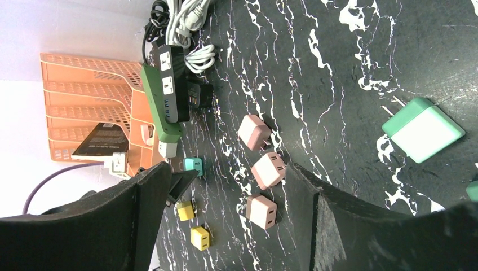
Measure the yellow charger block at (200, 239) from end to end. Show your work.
Actual size: about 5.0 cm
Edge pixels: (200, 226), (200, 249)
Size in the image = 249 - 226 = 23 px
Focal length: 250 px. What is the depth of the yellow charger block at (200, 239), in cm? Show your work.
Distance = focal length * actual size / size in the image = 250 * 5.0 / 23 = 54.3 cm
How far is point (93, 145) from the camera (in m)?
0.721
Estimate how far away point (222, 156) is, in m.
0.496
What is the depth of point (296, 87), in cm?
33.8
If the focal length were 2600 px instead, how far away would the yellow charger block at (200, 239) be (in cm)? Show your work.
Distance = focal length * actual size / size in the image = 2600 * 5.0 / 23 = 565.2 cm
